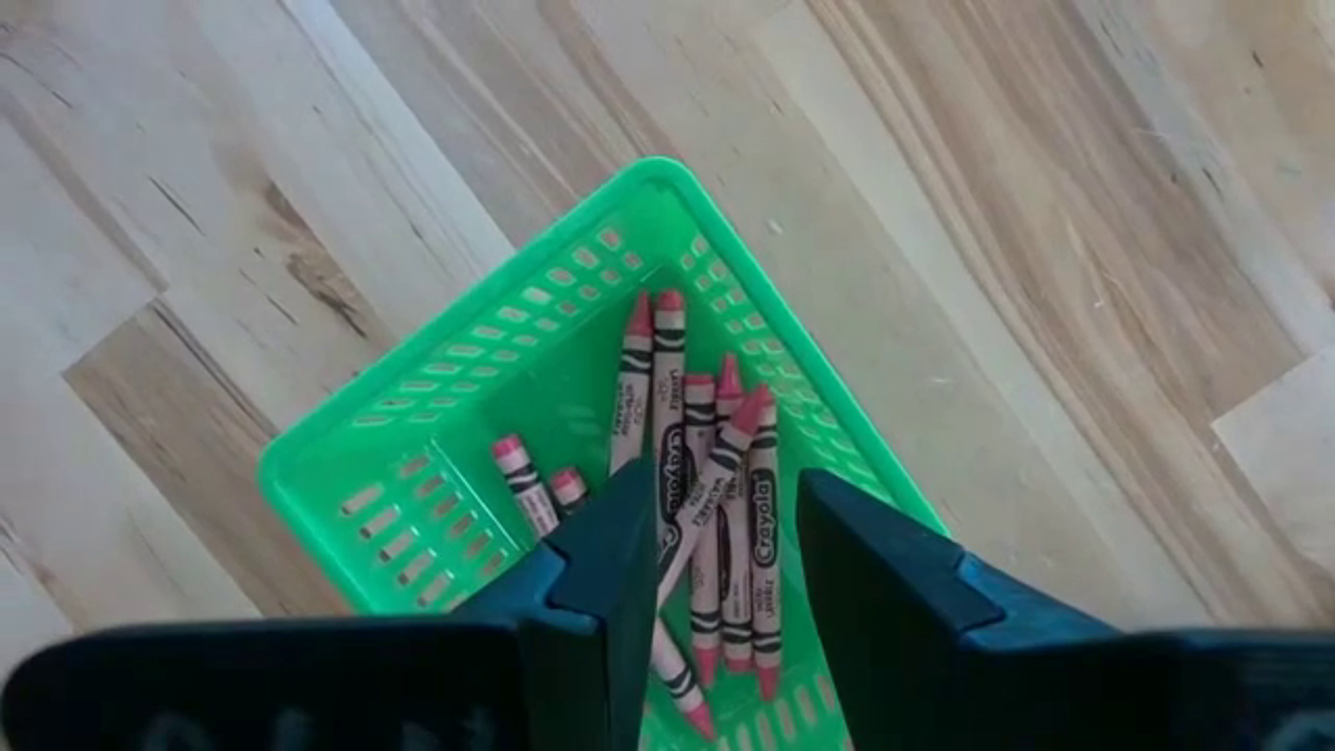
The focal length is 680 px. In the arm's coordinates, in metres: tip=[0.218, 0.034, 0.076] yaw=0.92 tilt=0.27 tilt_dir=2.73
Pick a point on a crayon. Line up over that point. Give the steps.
Crayon: at (762, 459)
Where the gripper would land: (738, 417)
Gap right in the image: about 0.006 m
Gap up in the image: about -0.013 m
Image right, in the arm's axes = (cos(yaw), sin(yaw)) = (cos(0.92), sin(0.92)) = (0.606, 0.796)
Image up, in the arm's axes = (-sin(yaw), cos(yaw)) = (-0.796, 0.606)
Move = gap right * image right + gap up * image up = 0.006 * (0.606, 0.796) + (-0.013) * (-0.796, 0.606) = (0.014, -0.003) m
New position = tip + move = (0.218, 0.034) + (0.014, -0.003) = (0.232, 0.031) m
Distance to move = sqrt(0.014^2 + (-0.003)^2) = 0.014 m
Lined up before the move (within 0.02 m)? 0.014 < 0.02, so yes
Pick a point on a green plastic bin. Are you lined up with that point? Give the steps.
Green plastic bin: at (382, 482)
Where the gripper would land: (738, 417)
Gap right in the image: about -0.090 m
Gap up in the image: about -0.015 m
Image right, in the arm's axes = (cos(yaw), sin(yaw)) = (cos(0.92), sin(0.92)) = (0.606, 0.796)
Image up, in the arm's axes = (-sin(yaw), cos(yaw)) = (-0.796, 0.606)
Move = gap right * image right + gap up * image up = -0.090 * (0.606, 0.796) + (-0.015) * (-0.796, 0.606) = (-0.043, -0.081) m
New position = tip + move = (0.218, 0.034) + (-0.043, -0.081) = (0.175, -0.047) m
Distance to move = sqrt((-0.043)^2 + (-0.081)^2) = 0.092 m
Lined up (within 0.02 m)? 0.092 >= 0.02, so no
